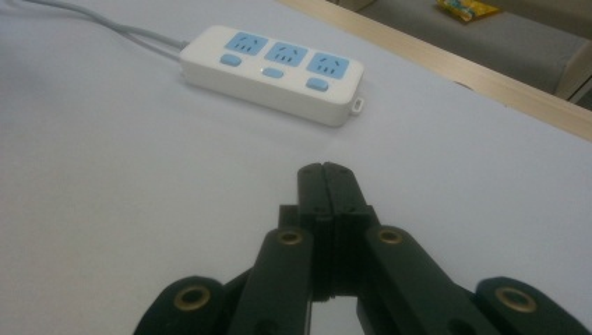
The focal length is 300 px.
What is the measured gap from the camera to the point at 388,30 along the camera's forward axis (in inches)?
17.25

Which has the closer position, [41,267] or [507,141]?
[41,267]

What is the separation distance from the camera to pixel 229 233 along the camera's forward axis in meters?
0.206

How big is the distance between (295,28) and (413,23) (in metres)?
1.866

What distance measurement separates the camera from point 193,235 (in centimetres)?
20.3

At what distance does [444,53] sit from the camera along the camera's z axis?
41.1 centimetres

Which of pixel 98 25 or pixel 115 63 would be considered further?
pixel 98 25

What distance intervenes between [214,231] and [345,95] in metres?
0.153

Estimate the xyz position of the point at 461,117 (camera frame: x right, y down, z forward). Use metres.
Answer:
(0.164, -0.049, 0.298)

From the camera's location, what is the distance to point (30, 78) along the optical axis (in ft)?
0.945

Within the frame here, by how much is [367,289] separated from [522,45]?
236.6cm

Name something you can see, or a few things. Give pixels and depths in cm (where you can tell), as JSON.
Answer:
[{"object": "yellow packet", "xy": [467, 10]}, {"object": "strip", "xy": [275, 71], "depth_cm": 27.2}]

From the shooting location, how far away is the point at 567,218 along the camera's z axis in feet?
0.769

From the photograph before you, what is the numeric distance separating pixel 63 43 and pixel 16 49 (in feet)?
0.139

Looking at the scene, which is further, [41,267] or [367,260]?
[41,267]

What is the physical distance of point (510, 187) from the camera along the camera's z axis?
0.816ft

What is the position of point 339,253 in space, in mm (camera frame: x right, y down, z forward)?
(12, 22, 79)

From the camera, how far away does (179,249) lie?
0.197m
